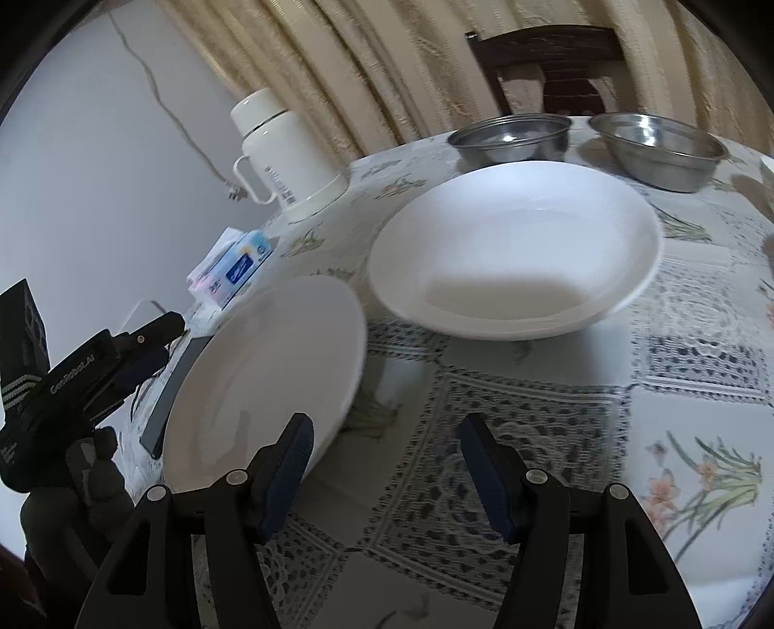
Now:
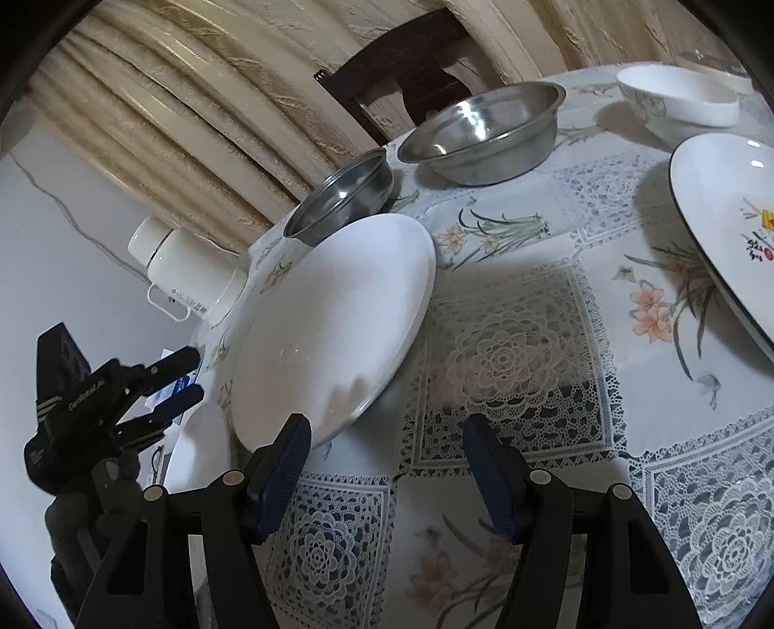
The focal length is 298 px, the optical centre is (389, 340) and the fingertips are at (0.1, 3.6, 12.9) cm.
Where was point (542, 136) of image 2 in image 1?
[706, 173]
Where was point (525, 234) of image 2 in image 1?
[695, 235]
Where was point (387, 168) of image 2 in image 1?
[568, 136]
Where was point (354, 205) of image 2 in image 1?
[536, 149]
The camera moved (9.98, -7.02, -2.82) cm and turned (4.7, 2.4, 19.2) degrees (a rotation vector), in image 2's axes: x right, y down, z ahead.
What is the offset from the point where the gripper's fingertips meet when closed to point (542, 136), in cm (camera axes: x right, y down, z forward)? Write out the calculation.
In image 1: (706, 173)
Lens distortion: too large to triangulate
Depth by eye ≈ 15.4 cm
Right of the camera ≈ 10.9 cm
Down from the camera ≈ -14.5 cm
From the fingertips = (right, down, depth) - fingertips = (10.9, -14.5, 15.4) - (0.1, 3.6, 12.9) = (10.8, -18.1, 2.5) cm
Is that point where the fingertips would close? no
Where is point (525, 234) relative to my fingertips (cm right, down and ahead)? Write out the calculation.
In image 1: (695, 235)
Lens distortion: too large to triangulate
Depth by eye ≈ 16.3 cm
Right of the camera ≈ 8.5 cm
Down from the camera ≈ -6.6 cm
From the fingertips = (right, down, depth) - fingertips = (8.5, -6.6, 16.3) - (0.1, 3.6, 12.9) = (8.4, -10.2, 3.4) cm
Is that point where the fingertips would close? no
